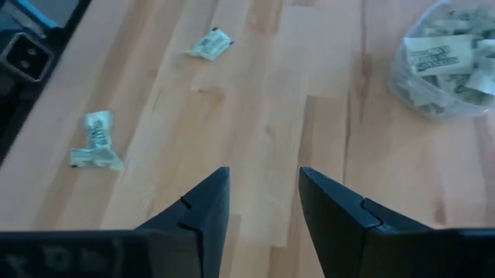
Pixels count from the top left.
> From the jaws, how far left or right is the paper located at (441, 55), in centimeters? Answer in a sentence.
Lining my fingers up with the paper located at (441, 55) takes a sideways move of 15.6 centimeters to the right.
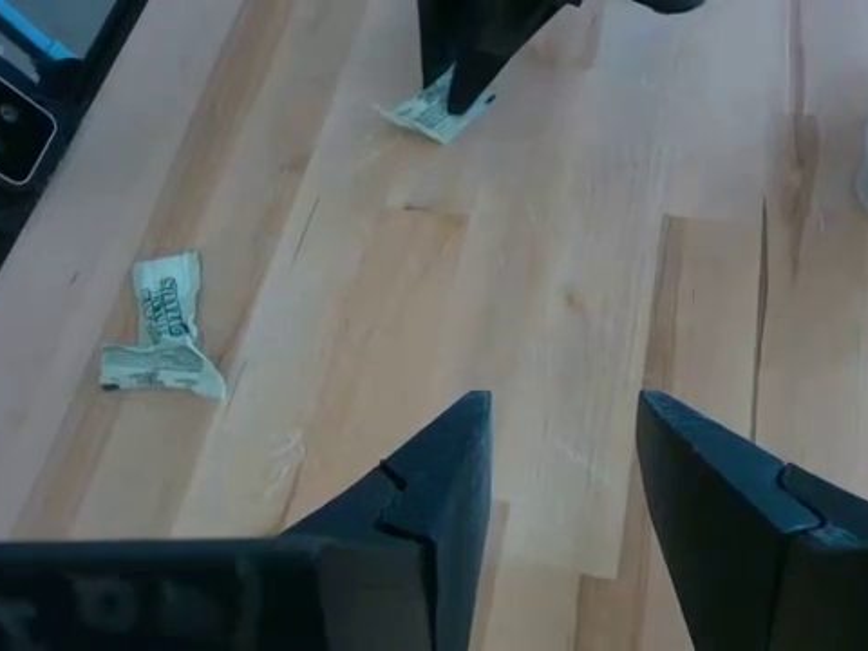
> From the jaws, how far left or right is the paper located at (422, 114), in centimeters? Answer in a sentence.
Lining my fingers up with the paper located at (422, 114) takes a sideways move of 6.1 centimeters to the left.
